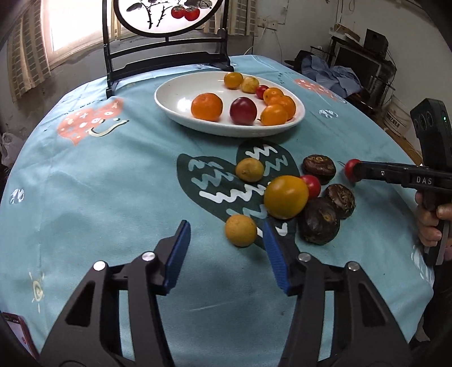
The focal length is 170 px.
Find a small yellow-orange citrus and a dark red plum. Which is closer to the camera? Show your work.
Small yellow-orange citrus: at (240, 229), depth ≈ 12.8 cm
Dark red plum: at (243, 110), depth ≈ 22.1 cm
Compare the depths: 12.8 < 22.1
Answer: small yellow-orange citrus
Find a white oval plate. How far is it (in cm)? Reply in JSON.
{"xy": [175, 104], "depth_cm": 27.3}
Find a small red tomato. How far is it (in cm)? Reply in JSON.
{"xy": [312, 183], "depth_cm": 15.9}
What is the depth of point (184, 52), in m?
0.86
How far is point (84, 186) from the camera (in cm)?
15.6
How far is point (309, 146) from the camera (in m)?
0.23
